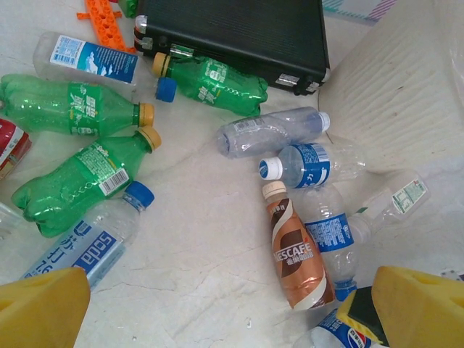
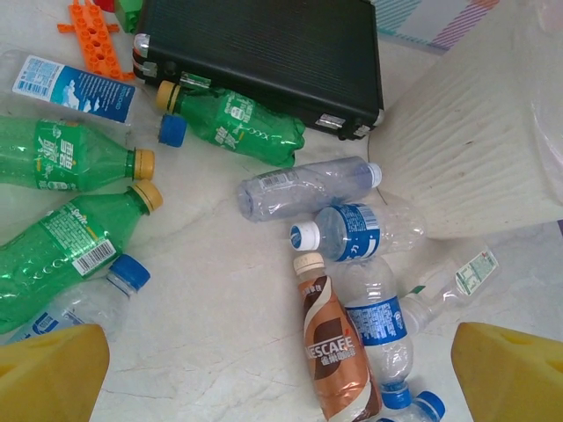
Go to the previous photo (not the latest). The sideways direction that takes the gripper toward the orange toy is left.
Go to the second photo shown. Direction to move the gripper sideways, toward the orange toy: left.
